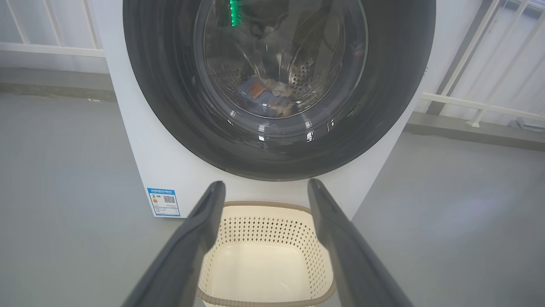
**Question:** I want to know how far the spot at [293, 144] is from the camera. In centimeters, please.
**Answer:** Approximately 42.0 cm

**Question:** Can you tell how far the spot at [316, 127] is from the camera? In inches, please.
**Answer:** Approximately 16.5 in

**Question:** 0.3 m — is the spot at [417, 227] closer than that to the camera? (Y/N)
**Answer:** N

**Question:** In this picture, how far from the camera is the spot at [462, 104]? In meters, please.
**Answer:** Approximately 1.298 m

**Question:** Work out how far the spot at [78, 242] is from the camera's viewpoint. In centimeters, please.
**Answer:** Approximately 49.9 cm

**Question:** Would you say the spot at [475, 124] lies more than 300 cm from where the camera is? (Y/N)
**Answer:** N

